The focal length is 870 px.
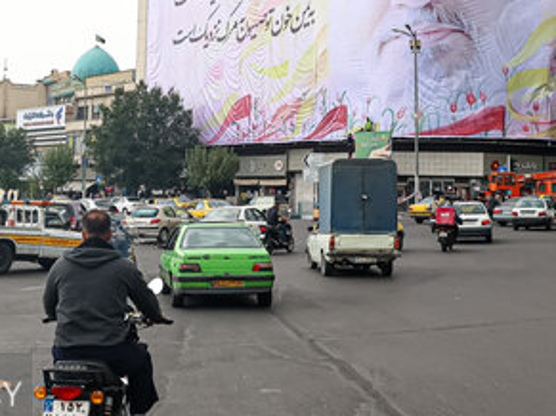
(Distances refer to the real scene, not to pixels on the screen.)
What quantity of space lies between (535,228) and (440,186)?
26.4m

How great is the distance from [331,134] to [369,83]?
5100 millimetres

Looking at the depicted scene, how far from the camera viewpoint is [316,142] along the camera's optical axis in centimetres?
7222

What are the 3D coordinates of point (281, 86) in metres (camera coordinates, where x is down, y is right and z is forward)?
(-10.16, 0.29, 72.54)

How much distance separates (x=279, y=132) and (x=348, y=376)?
64.3 metres

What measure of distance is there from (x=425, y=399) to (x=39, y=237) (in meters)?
14.8

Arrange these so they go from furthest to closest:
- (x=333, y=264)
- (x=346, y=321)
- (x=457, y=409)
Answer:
(x=333, y=264), (x=346, y=321), (x=457, y=409)

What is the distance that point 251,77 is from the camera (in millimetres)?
74460

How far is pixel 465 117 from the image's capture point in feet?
217

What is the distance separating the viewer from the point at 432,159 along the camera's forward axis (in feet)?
227

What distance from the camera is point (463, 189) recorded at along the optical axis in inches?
2628

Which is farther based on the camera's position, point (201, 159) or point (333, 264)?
point (201, 159)

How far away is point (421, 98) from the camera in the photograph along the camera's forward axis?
6652 cm

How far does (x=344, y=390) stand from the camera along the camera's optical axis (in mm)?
7939

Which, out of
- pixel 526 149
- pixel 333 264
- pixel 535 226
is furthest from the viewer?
pixel 526 149

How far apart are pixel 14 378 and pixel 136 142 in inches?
2612

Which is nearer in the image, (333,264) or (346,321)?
(346,321)

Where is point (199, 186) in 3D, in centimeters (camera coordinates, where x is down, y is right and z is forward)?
(-184, -656, 7219)

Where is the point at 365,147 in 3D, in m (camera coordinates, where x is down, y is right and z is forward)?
(-3.73, 5.36, 54.06)

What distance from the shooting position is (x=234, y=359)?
9.43 meters

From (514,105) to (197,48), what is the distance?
28.4 metres

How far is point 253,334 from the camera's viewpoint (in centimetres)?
1133

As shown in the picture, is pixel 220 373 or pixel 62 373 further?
pixel 220 373
